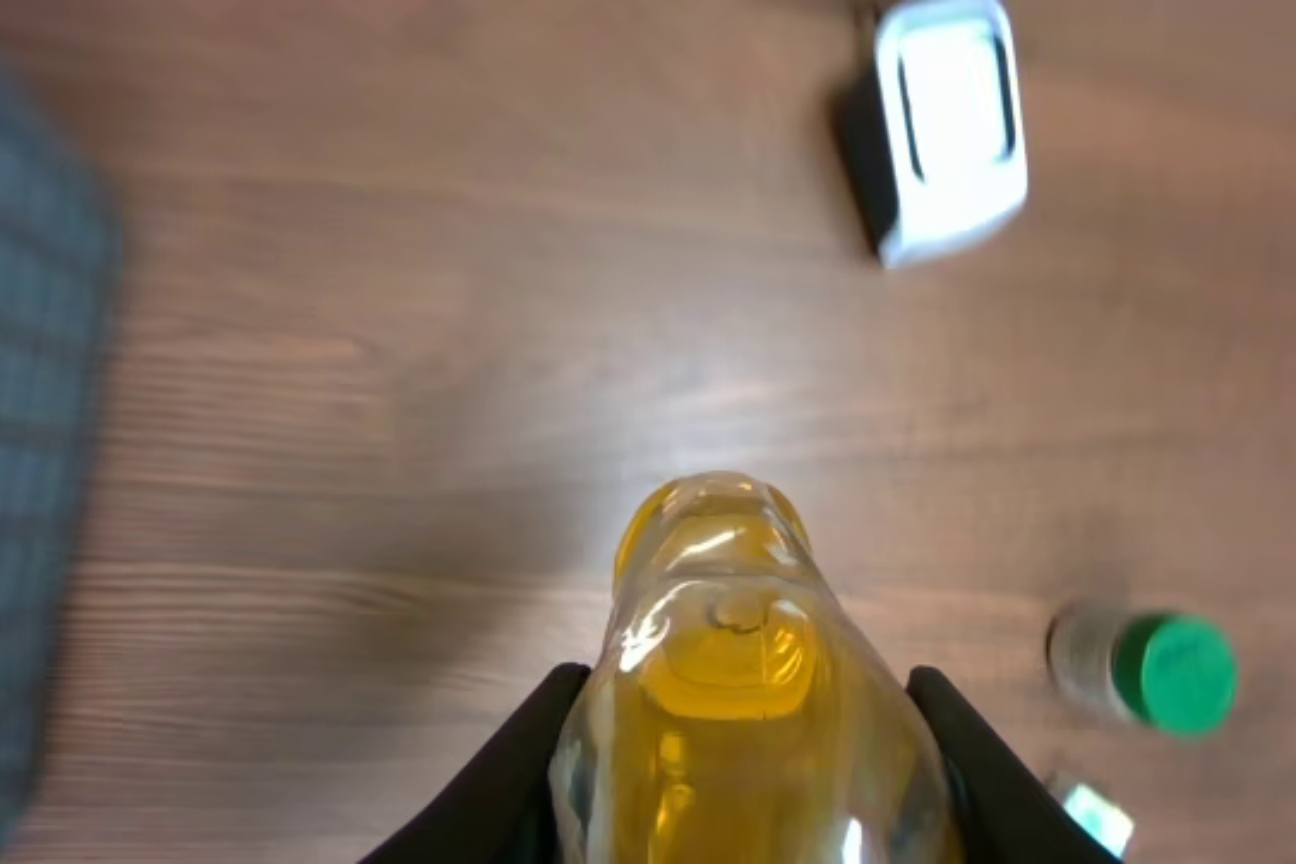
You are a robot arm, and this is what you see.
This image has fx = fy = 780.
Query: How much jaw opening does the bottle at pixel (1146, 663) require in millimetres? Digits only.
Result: 64
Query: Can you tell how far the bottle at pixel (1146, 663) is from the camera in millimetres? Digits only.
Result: 431
